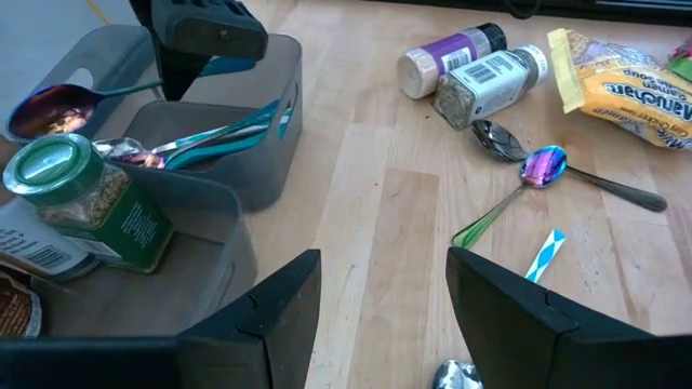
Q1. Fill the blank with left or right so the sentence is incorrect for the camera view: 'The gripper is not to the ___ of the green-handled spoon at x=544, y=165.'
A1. left

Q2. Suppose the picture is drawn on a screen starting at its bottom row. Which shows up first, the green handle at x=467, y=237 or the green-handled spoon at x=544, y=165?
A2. the green handle

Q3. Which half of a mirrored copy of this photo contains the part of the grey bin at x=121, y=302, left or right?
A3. right

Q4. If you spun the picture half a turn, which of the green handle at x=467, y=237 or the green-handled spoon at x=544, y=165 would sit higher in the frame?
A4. the green handle

